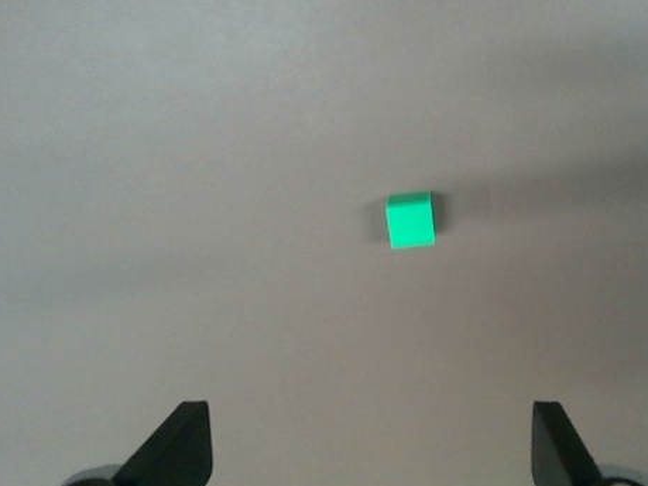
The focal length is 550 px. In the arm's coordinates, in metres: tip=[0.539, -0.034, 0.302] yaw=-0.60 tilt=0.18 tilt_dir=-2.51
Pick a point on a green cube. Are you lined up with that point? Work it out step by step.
Green cube: at (410, 211)
Where the gripper would land: (413, 226)
Gap right in the picture ≈ -0.002 m
Gap up in the picture ≈ 0.012 m
Picture right, in the arm's axes = (cos(yaw), sin(yaw)) = (cos(-0.60), sin(-0.60)) = (0.825, -0.565)
Picture up, in the arm's axes = (-sin(yaw), cos(yaw)) = (0.565, 0.825)
Move = gap right * picture right + gap up * picture up = -0.002 * (0.825, -0.565) + 0.012 * (0.565, 0.825) = (0.005, 0.011) m
Goal = tip + move = (0.539, -0.034) + (0.005, 0.011) = (0.544, -0.023) m
Distance to move = sqrt(0.005^2 + 0.011^2) = 0.012 m
Lined up (within 0.02 m)? 0.012 < 0.02, so yes
